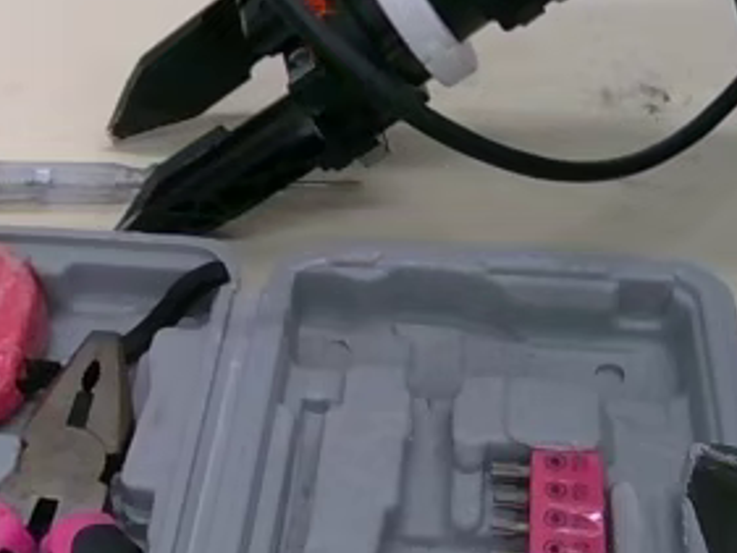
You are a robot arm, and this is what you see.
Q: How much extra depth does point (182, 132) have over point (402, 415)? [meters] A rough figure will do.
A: Seen from the camera, point (182, 132) lies further off than point (402, 415) by about 0.12 meters.
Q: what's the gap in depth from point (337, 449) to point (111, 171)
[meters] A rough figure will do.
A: In this image, point (111, 171) is behind point (337, 449) by roughly 0.10 meters.
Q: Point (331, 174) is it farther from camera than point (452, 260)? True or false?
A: true
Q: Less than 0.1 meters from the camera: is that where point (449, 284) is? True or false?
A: false
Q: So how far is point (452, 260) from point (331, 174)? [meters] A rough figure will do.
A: The real-world distance between point (452, 260) and point (331, 174) is approximately 0.08 meters.
